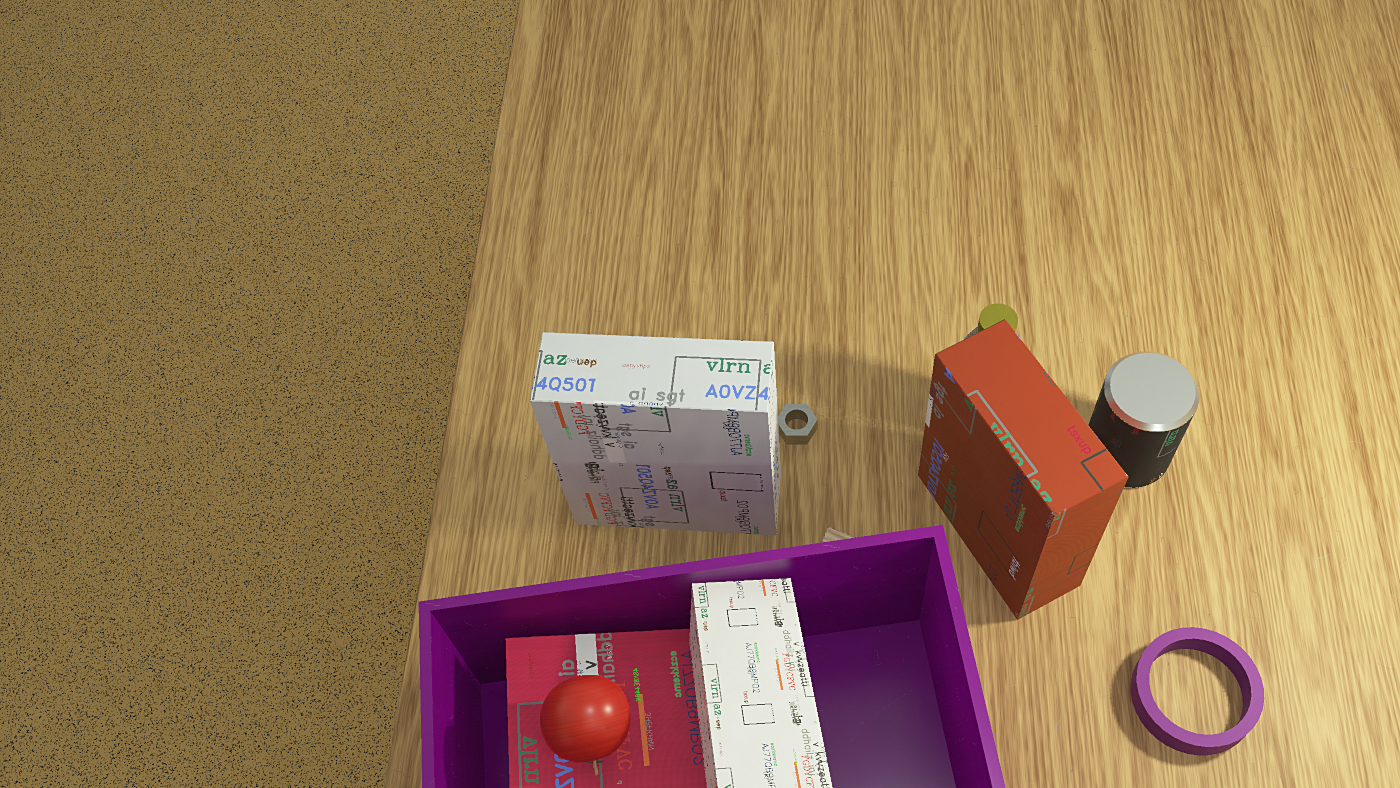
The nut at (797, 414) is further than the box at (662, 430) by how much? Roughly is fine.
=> I'd say 8 inches.
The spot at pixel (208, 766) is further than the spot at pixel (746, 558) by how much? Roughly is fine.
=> I'd say 43 inches.
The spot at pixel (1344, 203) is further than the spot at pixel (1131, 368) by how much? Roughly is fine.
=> I'd say 8 inches.
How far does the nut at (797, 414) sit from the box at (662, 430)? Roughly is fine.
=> Around 9 inches.
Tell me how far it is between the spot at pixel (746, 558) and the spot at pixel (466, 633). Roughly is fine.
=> It's about 9 inches.
